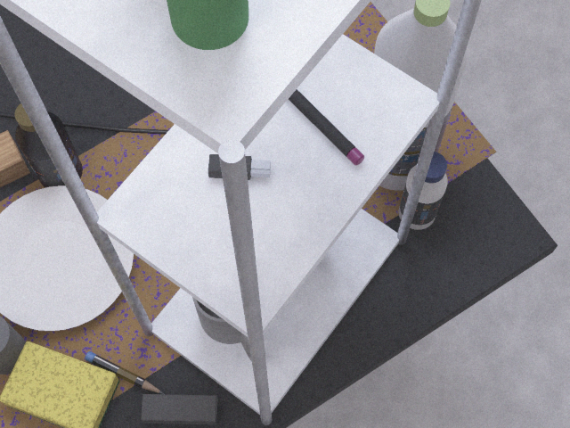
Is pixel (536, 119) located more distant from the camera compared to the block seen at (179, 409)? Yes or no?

yes

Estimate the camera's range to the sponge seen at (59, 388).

100.3 centimetres

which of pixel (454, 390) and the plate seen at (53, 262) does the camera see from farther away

pixel (454, 390)

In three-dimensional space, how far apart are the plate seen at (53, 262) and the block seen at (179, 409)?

22.4 centimetres

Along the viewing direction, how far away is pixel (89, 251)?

108.7 centimetres

